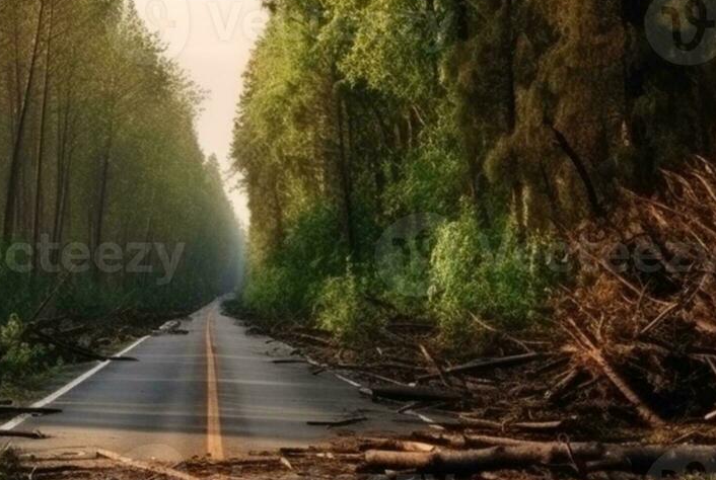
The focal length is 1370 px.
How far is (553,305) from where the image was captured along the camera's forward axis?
18565mm

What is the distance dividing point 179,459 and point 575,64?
14420mm

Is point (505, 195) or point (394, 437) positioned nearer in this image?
point (394, 437)

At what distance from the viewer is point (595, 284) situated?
16.8 meters

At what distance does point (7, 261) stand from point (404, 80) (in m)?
16.7

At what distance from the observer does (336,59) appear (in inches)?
1932

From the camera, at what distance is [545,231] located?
28.0 meters

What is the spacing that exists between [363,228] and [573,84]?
2989cm

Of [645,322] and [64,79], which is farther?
[64,79]

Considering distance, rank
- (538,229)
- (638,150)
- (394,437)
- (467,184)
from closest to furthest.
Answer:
(394,437) → (638,150) → (538,229) → (467,184)

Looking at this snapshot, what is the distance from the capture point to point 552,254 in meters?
26.7

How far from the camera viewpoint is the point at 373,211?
181ft

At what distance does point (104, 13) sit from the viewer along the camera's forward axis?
6251 cm

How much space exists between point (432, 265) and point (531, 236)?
699 centimetres

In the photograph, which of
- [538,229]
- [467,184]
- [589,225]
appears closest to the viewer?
[589,225]

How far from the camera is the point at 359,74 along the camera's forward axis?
41.9 meters

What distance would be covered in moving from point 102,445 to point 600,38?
46.2 ft

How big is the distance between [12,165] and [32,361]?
2665 cm

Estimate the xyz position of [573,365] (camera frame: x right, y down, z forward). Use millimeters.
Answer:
(2417, 1420, 15770)

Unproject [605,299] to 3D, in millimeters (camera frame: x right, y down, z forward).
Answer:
(2793, 679, 15906)

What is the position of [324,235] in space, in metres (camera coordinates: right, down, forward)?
(-1.44, -0.19, 57.68)

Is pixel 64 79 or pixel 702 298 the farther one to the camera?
pixel 64 79

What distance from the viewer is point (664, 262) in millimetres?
14922
